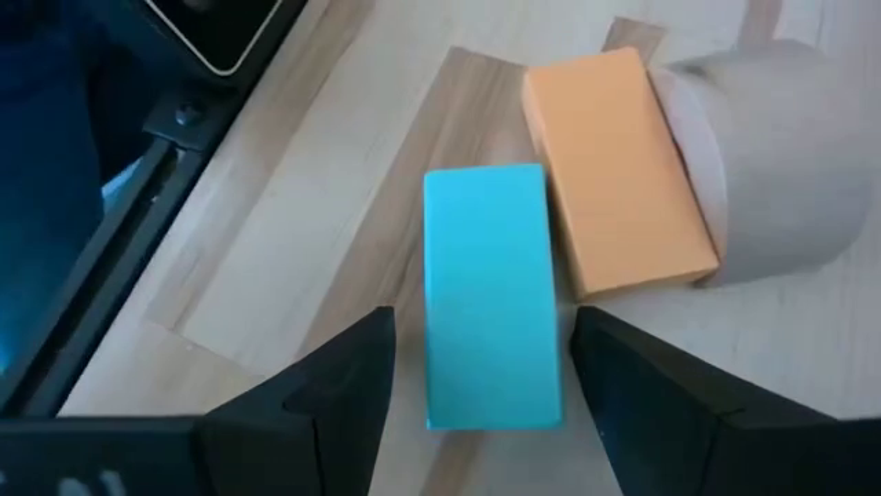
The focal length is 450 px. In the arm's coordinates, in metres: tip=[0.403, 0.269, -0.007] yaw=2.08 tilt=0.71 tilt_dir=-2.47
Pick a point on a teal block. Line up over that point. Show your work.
Teal block: at (490, 302)
Where the gripper would land: (488, 327)
Offset right in the image: about 0.001 m
Offset up in the image: about 0.000 m
Image right, in the arm's axes = (cos(yaw), sin(yaw)) = (cos(2.08), sin(2.08)) = (-0.487, 0.873)
Image up, in the arm's axes = (-sin(yaw), cos(yaw)) = (-0.873, -0.487)
Move = offset right * image right + offset up * image up = 0.001 * (-0.487, 0.873) + 0.000 * (-0.873, -0.487) = (0.000, 0.001) m
New position = tip + move = (0.403, 0.269) + (0.000, 0.001) = (0.403, 0.270) m
Length of the move = sqrt(0.000^2 + 0.001^2) = 0.001 m
Lined up to begin with (within 0.02 m)? 0.001 < 0.02, so yes
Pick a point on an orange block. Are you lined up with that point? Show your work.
Orange block: at (628, 214)
Where the gripper would land: (488, 327)
Offset right in the image: about 0.029 m
Offset up in the image: about 0.018 m
Image right, in the arm's axes = (cos(yaw), sin(yaw)) = (cos(2.08), sin(2.08)) = (-0.487, 0.873)
Image up, in the arm's axes = (-sin(yaw), cos(yaw)) = (-0.873, -0.487)
Move = offset right * image right + offset up * image up = 0.029 * (-0.487, 0.873) + 0.018 * (-0.873, -0.487) = (-0.030, 0.017) m
New position = tip + move = (0.403, 0.269) + (-0.030, 0.017) = (0.373, 0.286) m
Length of the move = sqrt((-0.030)^2 + 0.017^2) = 0.034 m
Lined up (within 0.02 m)? 0.034 >= 0.02, so no
